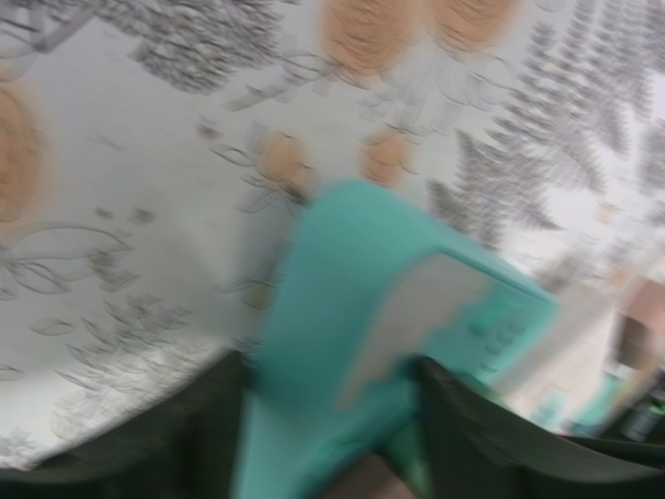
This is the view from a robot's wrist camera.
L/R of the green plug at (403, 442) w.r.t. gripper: right
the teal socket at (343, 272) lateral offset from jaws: right: 0.3 cm
